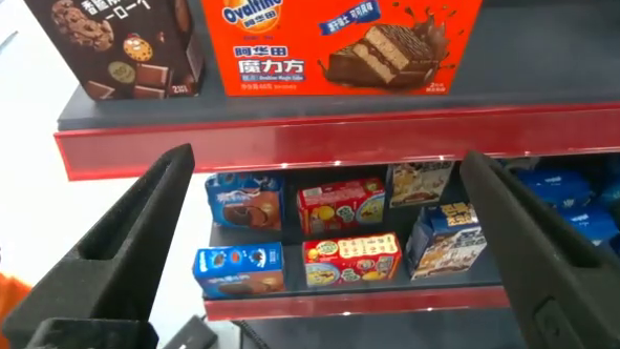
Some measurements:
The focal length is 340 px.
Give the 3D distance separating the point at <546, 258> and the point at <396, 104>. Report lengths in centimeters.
Looks like 19.6 cm.

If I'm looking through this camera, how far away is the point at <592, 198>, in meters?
About 0.554 m.

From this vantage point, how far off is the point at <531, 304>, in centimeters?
8.9 cm from the camera.

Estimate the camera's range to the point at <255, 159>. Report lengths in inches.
Close to 10.8 in.

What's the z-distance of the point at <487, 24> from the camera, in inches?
Maybe 13.0 in.

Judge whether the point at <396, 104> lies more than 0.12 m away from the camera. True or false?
True.

